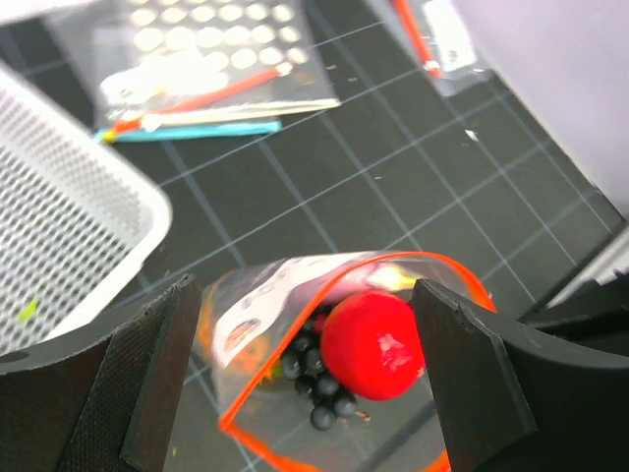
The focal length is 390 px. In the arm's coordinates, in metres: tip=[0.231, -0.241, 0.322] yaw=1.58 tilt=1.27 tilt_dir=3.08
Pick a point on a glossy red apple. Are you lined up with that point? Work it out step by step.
Glossy red apple: pixel (371, 353)
Spot straight below the gripper: (250, 356)
Gap right in the image ~ 0.066 m
Gap up in the image ~ -0.015 m
Image right, in the arm's axes = (cos(yaw), sin(yaw)) = (cos(1.58), sin(1.58)) = (-0.009, 1.000)
Image up, in the arm's axes = (-sin(yaw), cos(yaw)) = (-1.000, -0.009)
Move = gap right * image right + gap up * image up = 0.066 * (-0.009, 1.000) + (-0.015) * (-1.000, -0.009) = (0.014, 0.066) m
Goal = tip + move = (0.231, -0.241) + (0.014, 0.066) = (0.245, -0.175) m
Distance to move = sqrt(0.014**2 + 0.066**2) = 0.067 m
Lined up (within 0.02 m)? 0.067 >= 0.02, so no
